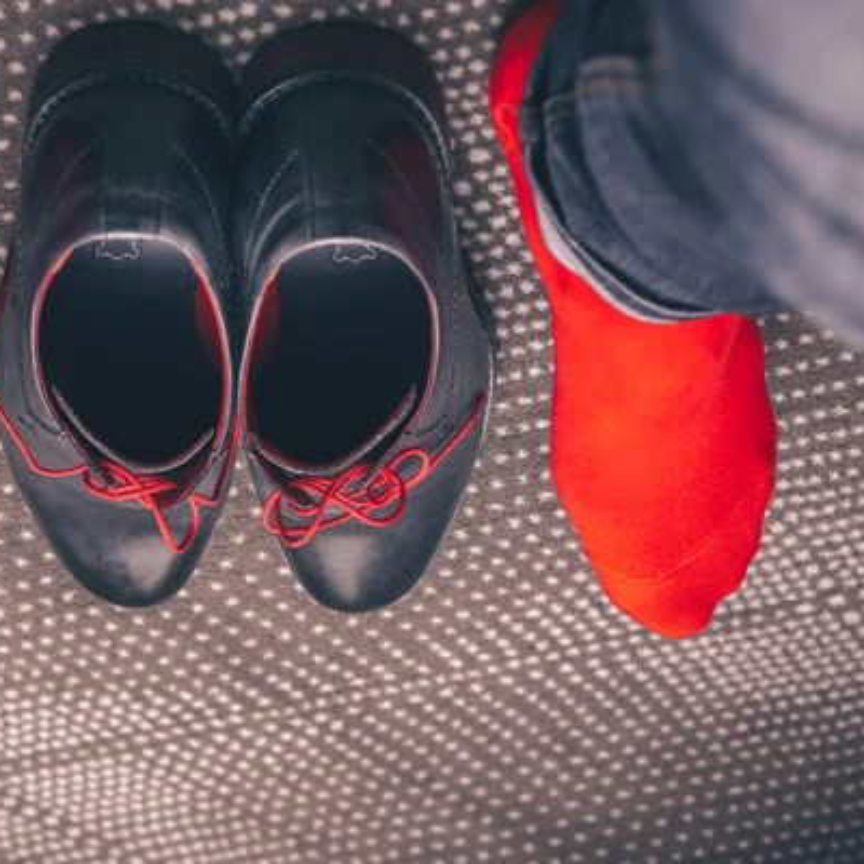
Between the black leather shoe at (x=355, y=312) and the surface at (x=52, y=636), the object deeper in the scene is the surface at (x=52, y=636).
Of the surface at (x=631, y=48) and the surface at (x=297, y=44), the shallower in depth is the surface at (x=631, y=48).
In this image, the depth of the surface at (x=497, y=631) is roughly 32.1 inches.
